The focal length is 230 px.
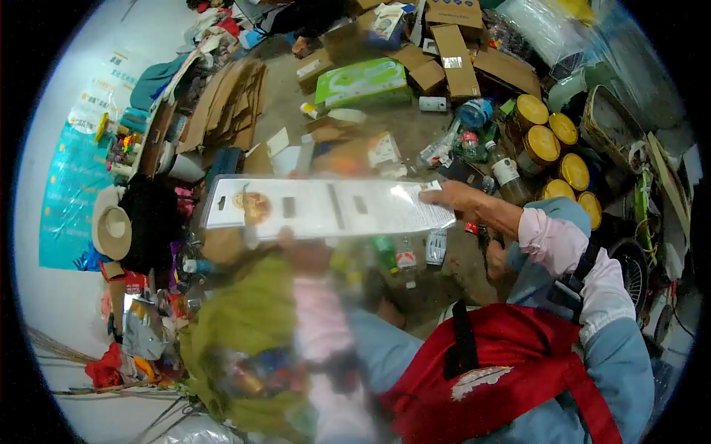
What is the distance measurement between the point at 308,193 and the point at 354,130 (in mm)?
624

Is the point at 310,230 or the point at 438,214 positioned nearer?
the point at 310,230

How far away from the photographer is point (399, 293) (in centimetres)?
75.1

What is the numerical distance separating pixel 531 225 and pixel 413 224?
0.19 m

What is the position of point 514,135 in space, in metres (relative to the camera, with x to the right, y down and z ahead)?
(0.534, -0.358, 0.617)

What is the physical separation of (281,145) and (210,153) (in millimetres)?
446

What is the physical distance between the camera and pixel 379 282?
2.486 ft

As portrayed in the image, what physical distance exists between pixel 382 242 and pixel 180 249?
3.736 feet

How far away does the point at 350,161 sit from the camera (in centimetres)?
81.3

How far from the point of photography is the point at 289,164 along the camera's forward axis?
953mm

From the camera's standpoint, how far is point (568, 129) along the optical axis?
44.9cm

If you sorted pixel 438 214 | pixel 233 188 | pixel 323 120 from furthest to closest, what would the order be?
pixel 323 120 → pixel 438 214 → pixel 233 188

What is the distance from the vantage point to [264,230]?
10.88 inches

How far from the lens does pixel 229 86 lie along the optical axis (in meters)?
0.92

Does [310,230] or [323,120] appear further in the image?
[323,120]

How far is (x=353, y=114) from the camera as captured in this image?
0.83 m

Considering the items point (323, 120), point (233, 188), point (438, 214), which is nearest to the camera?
point (233, 188)

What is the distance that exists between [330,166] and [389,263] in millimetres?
415

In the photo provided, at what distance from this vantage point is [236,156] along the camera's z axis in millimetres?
1023

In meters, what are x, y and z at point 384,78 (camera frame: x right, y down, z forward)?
(0.085, -0.635, 0.753)

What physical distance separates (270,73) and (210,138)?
2.050ft

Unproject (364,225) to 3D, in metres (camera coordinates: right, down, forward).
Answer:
(0.002, -0.015, 0.327)
